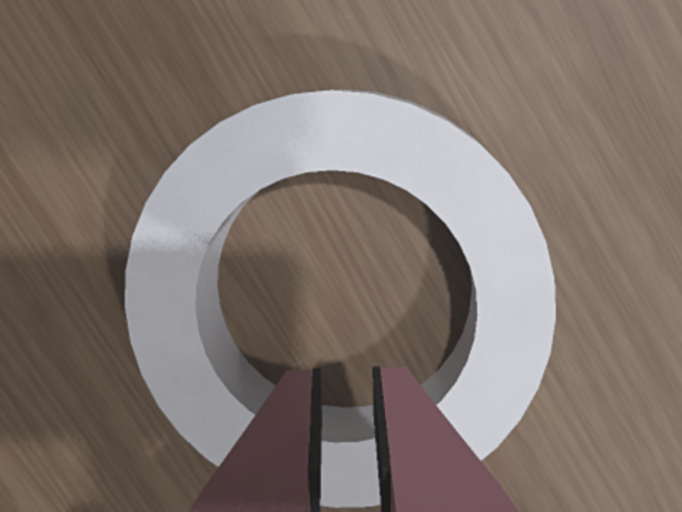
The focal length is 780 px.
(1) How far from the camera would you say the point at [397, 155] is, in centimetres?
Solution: Somewhere near 19.8 centimetres.
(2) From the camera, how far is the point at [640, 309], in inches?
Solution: I'd estimate 8.8 inches.
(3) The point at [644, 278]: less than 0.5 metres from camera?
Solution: Yes.
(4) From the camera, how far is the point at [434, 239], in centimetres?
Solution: 22.6 centimetres or so.
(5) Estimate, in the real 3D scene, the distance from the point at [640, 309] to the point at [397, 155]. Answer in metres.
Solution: 0.087 metres
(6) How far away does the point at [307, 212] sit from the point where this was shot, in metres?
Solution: 0.228 metres from the camera.
